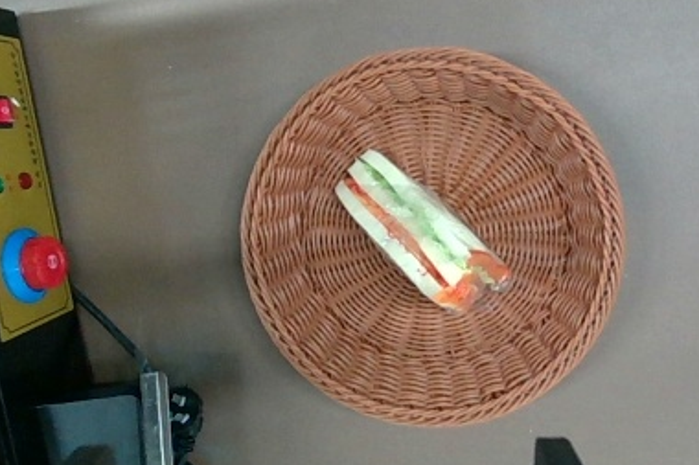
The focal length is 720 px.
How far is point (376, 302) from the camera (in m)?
0.599
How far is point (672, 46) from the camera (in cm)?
57.3
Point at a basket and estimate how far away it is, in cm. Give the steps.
Pixel: (556, 320)
Edges: (240, 237), (624, 237)
Span in the image = 624 - 240 = 384 px
True span ≈ 29.5 cm
Depth = focal length * true span / span in the image = 720 * 29.5 / 384 = 55.3 cm
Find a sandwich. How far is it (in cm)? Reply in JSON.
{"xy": [420, 232], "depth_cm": 49.7}
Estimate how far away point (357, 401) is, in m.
0.567
